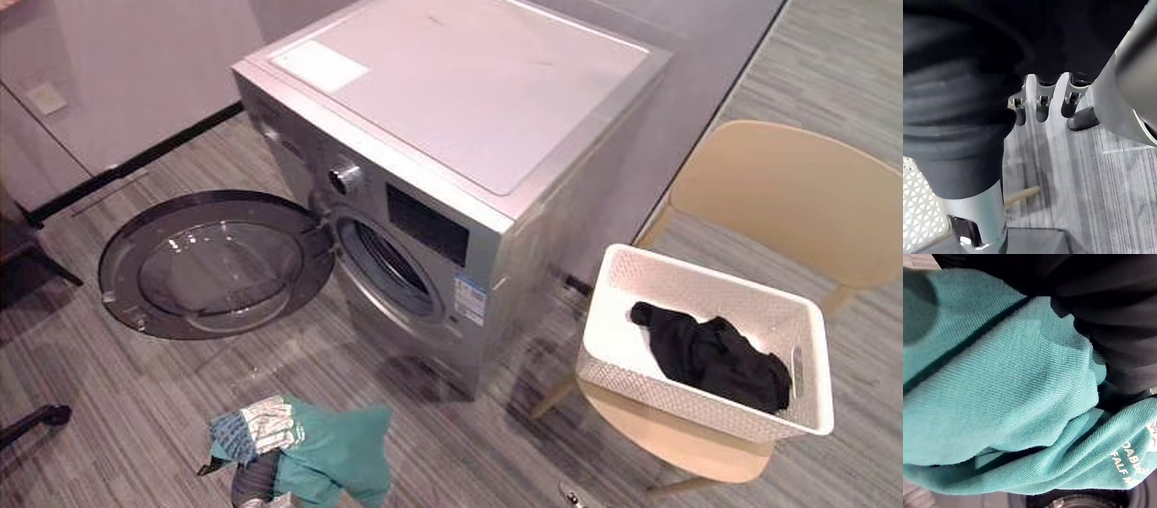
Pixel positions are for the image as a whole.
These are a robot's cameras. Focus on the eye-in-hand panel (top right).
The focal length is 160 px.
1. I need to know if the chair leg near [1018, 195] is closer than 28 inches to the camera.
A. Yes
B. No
A. Yes
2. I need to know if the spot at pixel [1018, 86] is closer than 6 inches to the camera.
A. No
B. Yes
B. Yes
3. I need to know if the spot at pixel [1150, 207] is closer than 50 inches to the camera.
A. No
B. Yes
B. Yes
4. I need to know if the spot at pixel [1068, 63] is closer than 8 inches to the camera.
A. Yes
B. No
A. Yes
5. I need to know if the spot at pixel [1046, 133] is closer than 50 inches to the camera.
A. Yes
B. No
A. Yes
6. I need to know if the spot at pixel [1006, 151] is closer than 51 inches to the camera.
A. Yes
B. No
A. Yes
